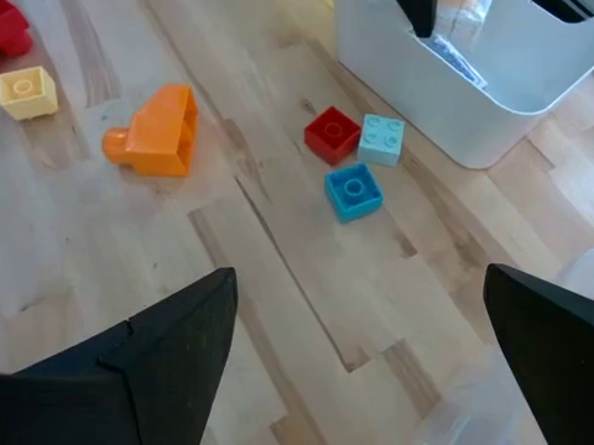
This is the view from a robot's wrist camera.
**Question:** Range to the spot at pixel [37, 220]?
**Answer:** About 304 mm

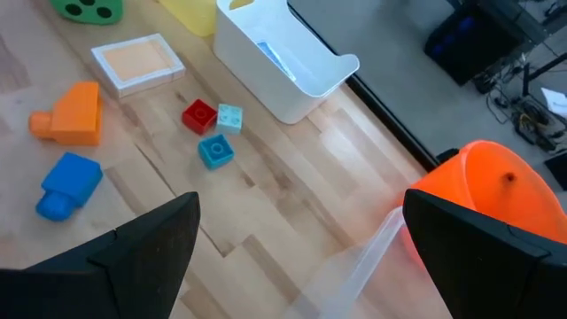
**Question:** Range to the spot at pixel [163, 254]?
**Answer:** About 79 mm

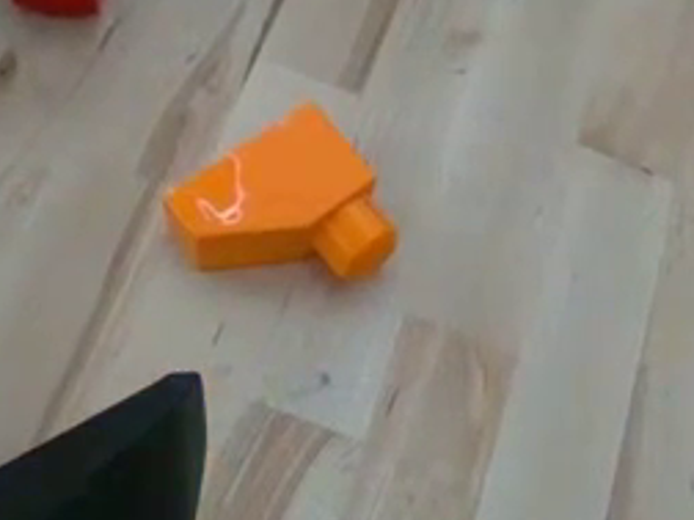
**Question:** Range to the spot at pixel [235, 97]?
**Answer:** About 346 mm

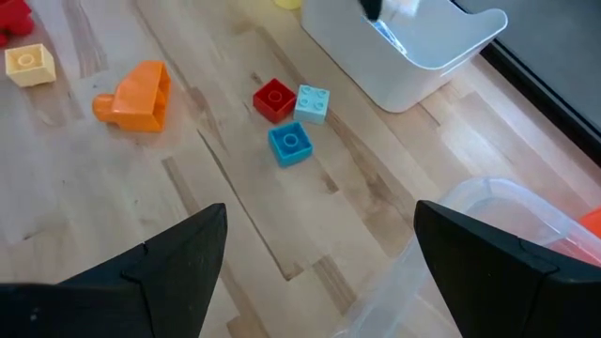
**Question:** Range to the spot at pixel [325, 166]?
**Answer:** About 304 mm

